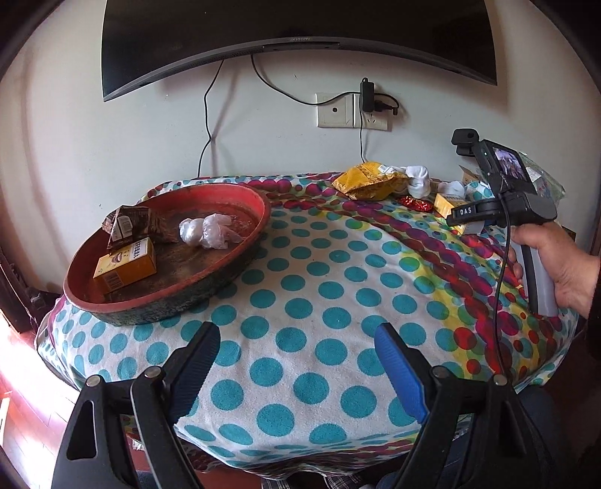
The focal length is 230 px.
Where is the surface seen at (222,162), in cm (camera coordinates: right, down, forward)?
(-18.7, -24.4, 52.7)

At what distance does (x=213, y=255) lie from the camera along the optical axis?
27.8 cm

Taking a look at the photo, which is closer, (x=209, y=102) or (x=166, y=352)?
(x=166, y=352)

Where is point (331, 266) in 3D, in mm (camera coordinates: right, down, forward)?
(38, 8, 251)

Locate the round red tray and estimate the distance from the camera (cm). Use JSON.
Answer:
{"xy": [243, 210], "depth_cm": 37.8}

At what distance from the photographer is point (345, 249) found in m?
0.276

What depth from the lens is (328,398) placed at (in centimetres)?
13.6

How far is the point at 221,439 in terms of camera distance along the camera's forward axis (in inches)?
4.84

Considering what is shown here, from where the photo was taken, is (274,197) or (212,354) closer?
(212,354)

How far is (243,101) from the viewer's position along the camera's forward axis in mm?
436

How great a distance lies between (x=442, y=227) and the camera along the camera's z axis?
0.305 metres

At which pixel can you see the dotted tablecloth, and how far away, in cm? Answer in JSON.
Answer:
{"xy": [319, 271], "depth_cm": 24.5}

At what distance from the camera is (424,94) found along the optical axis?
39.4 centimetres

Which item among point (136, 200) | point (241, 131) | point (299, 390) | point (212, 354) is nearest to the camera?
point (212, 354)

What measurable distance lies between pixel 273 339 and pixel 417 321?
127mm

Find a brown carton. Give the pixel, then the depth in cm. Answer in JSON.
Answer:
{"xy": [127, 221], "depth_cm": 26.4}

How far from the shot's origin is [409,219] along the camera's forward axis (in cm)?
33.1

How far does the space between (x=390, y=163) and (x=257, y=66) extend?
15.85 inches

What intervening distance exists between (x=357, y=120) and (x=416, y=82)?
19.6cm

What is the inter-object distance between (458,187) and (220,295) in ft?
1.446
